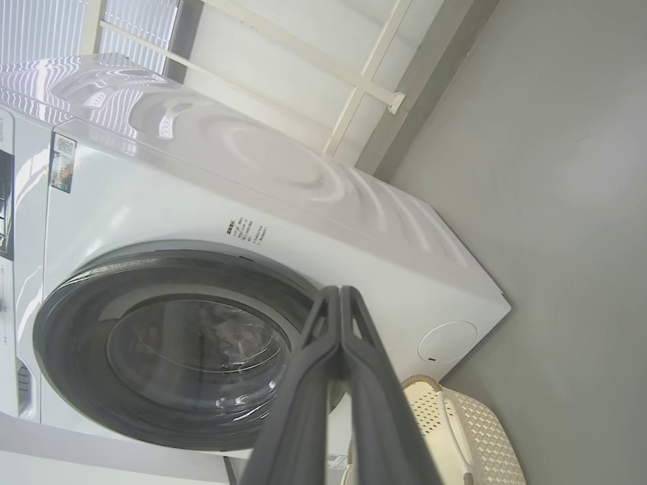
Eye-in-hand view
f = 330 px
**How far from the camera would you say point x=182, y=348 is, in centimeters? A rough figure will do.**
about 57 centimeters

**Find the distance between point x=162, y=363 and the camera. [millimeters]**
about 587 millimeters

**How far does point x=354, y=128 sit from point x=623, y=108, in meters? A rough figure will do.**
about 0.94 meters

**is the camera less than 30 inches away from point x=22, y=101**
yes

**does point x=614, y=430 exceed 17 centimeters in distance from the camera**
yes

